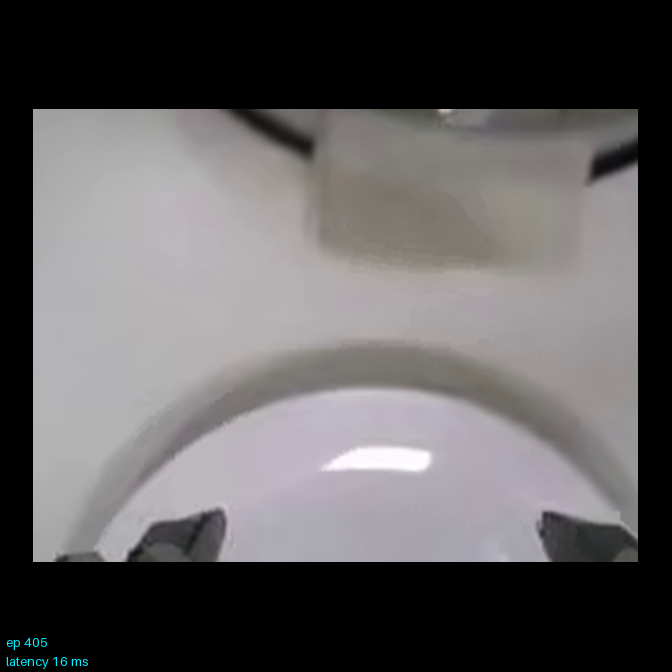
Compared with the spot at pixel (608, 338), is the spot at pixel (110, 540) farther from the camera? Nope
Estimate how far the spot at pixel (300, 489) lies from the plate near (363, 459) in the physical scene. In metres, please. About 0.035 m
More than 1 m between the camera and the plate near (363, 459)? Nope
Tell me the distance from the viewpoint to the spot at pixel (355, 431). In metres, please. About 0.423 m
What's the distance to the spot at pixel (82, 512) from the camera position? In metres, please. About 0.429 m
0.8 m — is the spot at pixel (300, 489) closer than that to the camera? Yep
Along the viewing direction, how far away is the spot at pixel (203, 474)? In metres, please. About 0.411 m
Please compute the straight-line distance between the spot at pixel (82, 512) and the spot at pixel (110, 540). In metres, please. About 0.037 m
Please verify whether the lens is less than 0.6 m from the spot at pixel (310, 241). Yep
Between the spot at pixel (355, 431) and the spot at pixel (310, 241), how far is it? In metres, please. About 0.108 m
